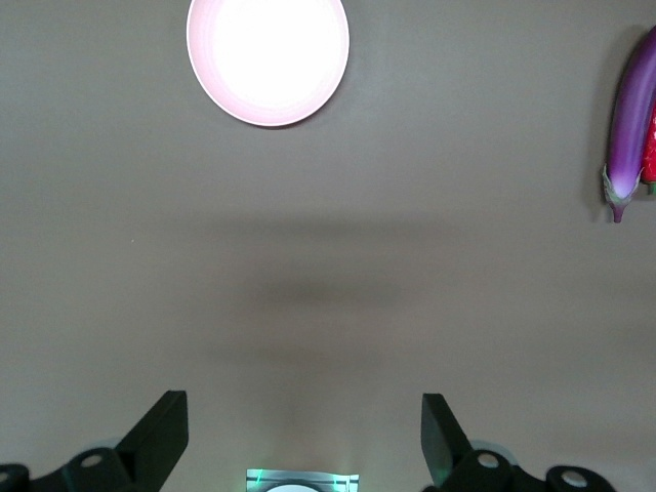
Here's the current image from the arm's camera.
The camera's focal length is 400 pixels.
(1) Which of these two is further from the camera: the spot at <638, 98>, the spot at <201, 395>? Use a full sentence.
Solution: Seen from the camera, of the spot at <638, 98> and the spot at <201, 395> the further one is the spot at <201, 395>.
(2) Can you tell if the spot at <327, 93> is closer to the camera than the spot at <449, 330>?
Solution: yep
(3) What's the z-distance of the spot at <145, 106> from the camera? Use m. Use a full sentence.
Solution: The depth of the spot at <145, 106> is 0.519 m.
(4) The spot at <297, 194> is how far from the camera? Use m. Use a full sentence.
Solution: The spot at <297, 194> sits 0.553 m from the camera.
